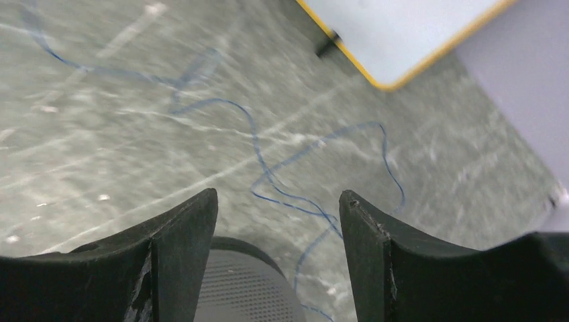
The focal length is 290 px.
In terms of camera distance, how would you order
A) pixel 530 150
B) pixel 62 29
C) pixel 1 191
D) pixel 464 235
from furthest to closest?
pixel 530 150
pixel 464 235
pixel 62 29
pixel 1 191

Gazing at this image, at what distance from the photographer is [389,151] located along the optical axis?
0.41 metres

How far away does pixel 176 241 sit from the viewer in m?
0.10

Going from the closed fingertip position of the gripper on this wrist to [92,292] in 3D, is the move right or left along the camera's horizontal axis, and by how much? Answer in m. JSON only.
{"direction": "left", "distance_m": 0.032}

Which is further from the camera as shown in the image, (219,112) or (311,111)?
(311,111)

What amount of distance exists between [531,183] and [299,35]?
0.44 metres

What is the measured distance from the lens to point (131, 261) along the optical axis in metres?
0.07

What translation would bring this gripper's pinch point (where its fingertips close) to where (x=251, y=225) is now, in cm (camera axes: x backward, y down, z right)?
(-21.3, 6.4, -4.1)

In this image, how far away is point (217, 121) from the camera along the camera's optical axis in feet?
1.18

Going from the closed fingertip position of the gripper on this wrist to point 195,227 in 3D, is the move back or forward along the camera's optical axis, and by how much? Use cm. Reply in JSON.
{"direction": "back", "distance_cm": 3.6}

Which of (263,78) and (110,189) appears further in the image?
(263,78)

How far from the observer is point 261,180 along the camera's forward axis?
1.207 feet

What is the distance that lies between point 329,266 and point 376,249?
0.32 metres

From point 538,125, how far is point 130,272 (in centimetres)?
56.8

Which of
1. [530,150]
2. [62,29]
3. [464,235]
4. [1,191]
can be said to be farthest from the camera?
[530,150]

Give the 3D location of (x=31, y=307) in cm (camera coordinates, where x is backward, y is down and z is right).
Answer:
(-4.6, 2.4, -4.1)

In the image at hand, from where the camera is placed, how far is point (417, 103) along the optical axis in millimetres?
427

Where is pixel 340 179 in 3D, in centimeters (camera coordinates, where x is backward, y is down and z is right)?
(-39.3, 2.7, 6.8)

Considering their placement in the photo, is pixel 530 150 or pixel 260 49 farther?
pixel 530 150

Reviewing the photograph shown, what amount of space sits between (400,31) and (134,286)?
1.183 ft

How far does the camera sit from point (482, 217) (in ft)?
1.46

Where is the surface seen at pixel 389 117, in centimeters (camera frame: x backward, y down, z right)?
(-41.5, -6.0, 14.2)

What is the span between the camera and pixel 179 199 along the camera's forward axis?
0.34 meters

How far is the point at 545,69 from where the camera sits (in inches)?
14.84

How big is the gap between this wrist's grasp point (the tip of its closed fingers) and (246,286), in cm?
18.3

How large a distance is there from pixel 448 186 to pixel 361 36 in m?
0.26

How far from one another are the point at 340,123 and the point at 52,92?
34.2 cm
